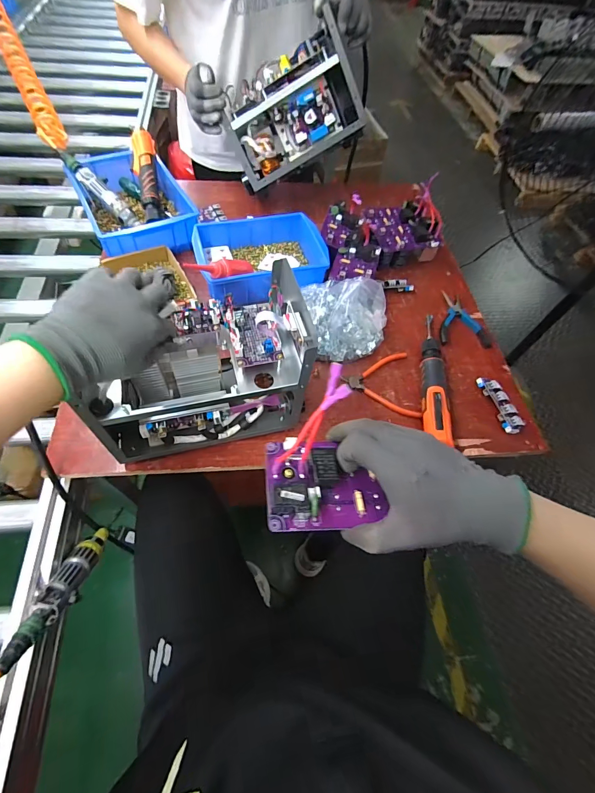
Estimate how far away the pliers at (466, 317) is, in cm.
71.0
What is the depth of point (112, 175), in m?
0.732
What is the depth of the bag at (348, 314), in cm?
63.2
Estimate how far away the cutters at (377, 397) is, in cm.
62.1
